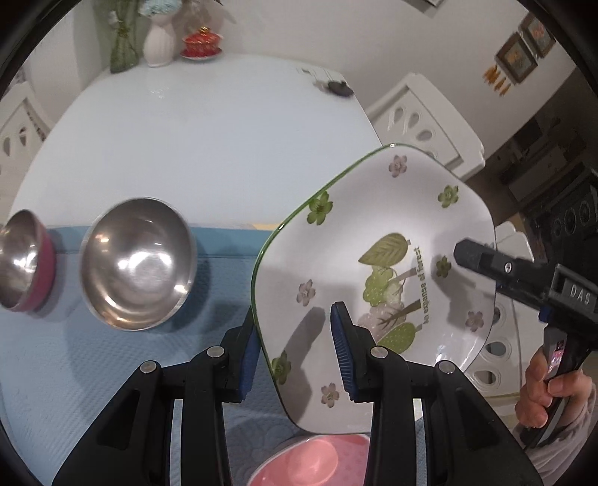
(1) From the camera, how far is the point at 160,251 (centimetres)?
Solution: Close to 18.2 cm.
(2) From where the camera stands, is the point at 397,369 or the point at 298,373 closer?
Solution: It looks like the point at 397,369 is nearer.
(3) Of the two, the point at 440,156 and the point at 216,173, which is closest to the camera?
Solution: Pretty sure it's the point at 216,173.
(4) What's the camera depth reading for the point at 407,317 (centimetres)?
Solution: Depth: 15.6 cm.
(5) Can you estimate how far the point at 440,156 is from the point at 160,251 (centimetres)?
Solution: Roughly 47.9 cm.
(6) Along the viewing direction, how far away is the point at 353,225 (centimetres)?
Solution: Close to 12.8 cm.
